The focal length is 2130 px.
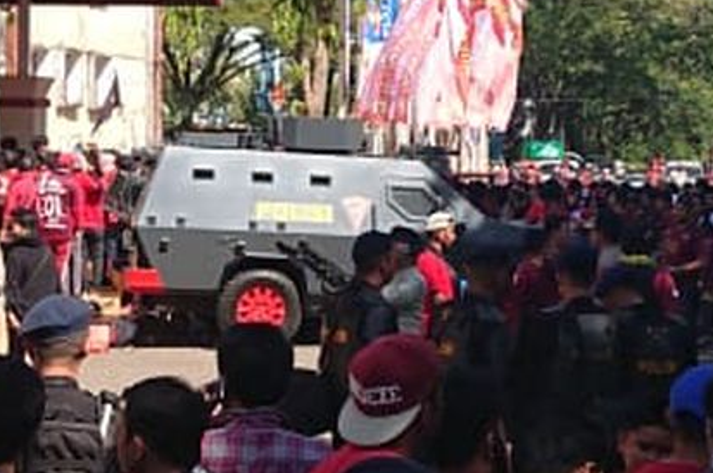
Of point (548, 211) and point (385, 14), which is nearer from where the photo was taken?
point (548, 211)

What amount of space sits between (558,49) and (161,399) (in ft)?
225

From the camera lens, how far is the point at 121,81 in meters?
55.1

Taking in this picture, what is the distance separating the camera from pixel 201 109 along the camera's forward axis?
65.1 meters

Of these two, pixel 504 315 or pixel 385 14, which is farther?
pixel 385 14

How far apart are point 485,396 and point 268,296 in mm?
16487

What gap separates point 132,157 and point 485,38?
12043 millimetres

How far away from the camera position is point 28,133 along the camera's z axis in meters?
27.4

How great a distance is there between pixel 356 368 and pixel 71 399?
1760 mm

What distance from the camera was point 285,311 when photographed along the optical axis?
21802 millimetres

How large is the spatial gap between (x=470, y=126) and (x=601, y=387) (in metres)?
31.7

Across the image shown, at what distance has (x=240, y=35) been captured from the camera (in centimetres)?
5748

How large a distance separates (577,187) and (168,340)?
35.9 feet

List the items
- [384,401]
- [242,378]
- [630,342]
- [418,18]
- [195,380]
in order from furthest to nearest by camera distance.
1. [418,18]
2. [195,380]
3. [630,342]
4. [242,378]
5. [384,401]

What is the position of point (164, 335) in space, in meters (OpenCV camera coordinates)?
(-2.11, 1.10, 23.59)

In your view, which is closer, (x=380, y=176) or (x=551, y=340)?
(x=551, y=340)

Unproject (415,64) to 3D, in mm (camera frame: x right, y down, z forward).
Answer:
(943, -2756, 34300)

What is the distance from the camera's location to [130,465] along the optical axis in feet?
17.7

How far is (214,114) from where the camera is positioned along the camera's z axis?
70.8m

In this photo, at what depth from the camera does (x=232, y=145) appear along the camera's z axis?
23285 mm

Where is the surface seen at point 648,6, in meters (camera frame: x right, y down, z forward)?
(9.58, -7.57, 69.90)

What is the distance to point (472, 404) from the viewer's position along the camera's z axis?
17.3 feet

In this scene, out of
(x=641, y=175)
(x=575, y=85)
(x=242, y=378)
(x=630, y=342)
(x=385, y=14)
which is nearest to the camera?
(x=242, y=378)
